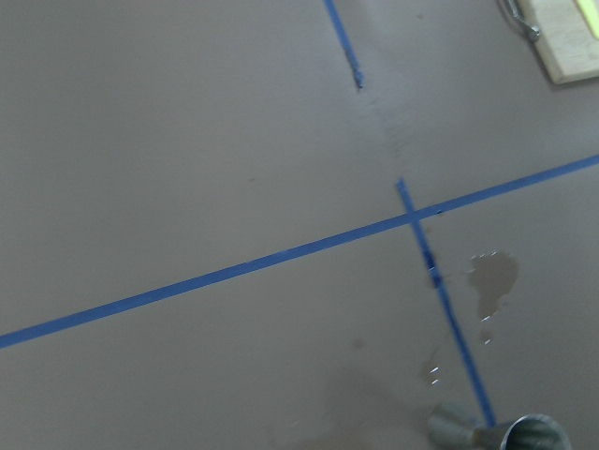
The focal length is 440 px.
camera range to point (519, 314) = 429 mm
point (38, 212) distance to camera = 393 mm
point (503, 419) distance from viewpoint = 403 mm
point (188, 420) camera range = 369 mm
